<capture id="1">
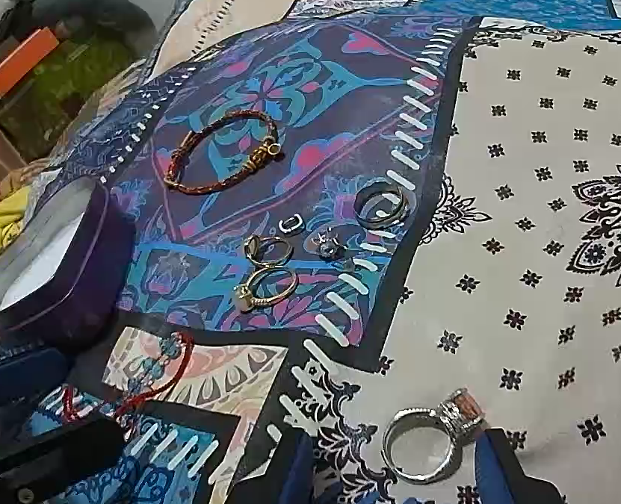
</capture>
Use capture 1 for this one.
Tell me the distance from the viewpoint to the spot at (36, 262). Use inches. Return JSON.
{"value_in": 8.7}
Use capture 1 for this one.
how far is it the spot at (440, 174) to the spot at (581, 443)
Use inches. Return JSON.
{"value_in": 5.0}
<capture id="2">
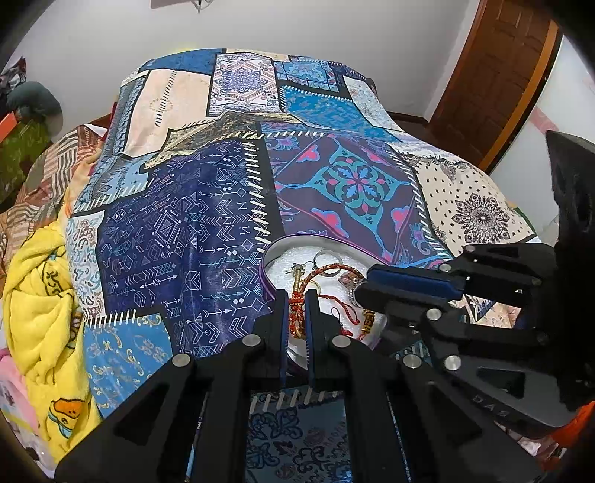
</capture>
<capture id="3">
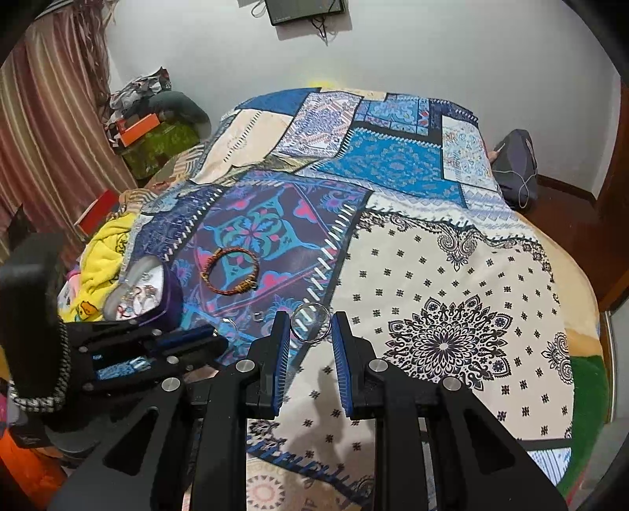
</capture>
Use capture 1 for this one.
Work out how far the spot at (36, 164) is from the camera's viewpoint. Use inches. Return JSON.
{"value_in": 38.4}
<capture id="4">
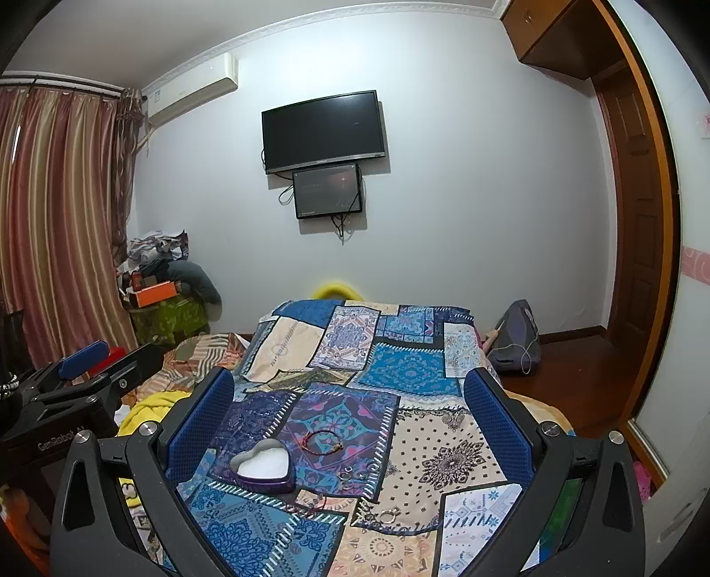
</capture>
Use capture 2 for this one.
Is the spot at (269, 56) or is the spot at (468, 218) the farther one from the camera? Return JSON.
{"value": "spot at (269, 56)"}
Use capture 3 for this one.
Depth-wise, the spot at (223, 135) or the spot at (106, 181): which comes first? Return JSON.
{"value": "spot at (223, 135)"}
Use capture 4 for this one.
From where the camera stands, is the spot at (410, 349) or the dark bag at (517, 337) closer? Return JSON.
{"value": "spot at (410, 349)"}
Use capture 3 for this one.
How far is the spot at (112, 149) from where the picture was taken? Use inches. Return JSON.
{"value_in": 48.3}
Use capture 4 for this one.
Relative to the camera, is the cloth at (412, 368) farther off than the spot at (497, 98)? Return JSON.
{"value": false}
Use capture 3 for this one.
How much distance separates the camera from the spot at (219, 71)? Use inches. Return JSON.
{"value_in": 45.3}
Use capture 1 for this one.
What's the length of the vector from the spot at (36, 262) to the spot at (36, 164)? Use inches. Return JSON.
{"value_in": 37.4}
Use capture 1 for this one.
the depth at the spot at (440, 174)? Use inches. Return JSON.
{"value_in": 7.4}
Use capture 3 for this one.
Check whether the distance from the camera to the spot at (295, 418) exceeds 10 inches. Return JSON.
{"value": false}
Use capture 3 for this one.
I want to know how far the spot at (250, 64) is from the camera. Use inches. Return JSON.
{"value_in": 43.0}
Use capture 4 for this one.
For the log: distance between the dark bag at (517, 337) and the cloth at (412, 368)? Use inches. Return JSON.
{"value_in": 39.7}
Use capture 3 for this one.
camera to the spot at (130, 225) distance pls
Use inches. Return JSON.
{"value_in": 19.6}
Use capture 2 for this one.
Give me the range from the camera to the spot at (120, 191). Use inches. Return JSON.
{"value_in": 8.5}
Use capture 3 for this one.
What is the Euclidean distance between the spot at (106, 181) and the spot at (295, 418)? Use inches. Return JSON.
{"value_in": 79.2}
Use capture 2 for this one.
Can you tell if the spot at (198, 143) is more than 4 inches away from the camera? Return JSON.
{"value": true}
